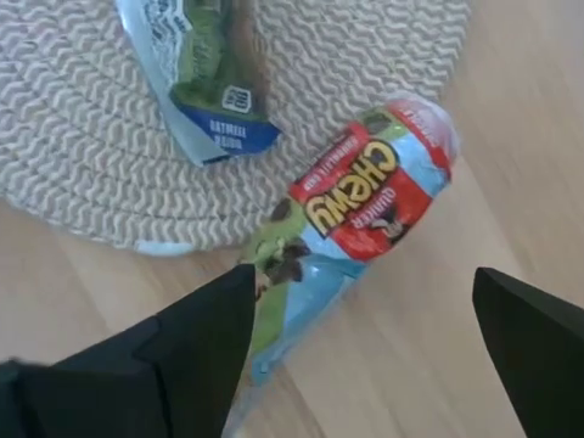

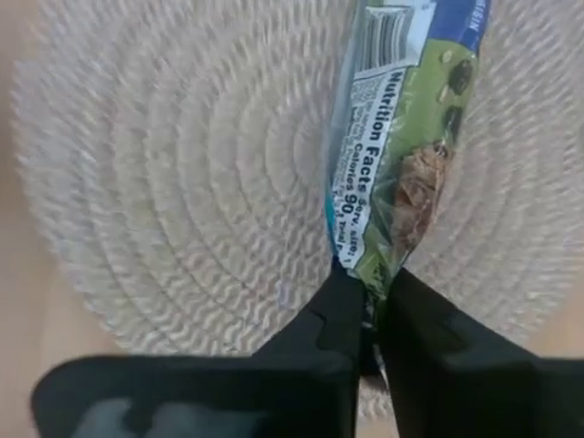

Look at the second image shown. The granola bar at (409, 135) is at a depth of 91 mm.
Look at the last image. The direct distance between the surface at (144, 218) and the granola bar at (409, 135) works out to 82 mm.
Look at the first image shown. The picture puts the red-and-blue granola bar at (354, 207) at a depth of 105 mm.
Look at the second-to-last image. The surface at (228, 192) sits 131 mm from the camera.
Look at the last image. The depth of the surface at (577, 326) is 138 mm.
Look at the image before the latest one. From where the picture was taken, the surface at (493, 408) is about 131 mm away.
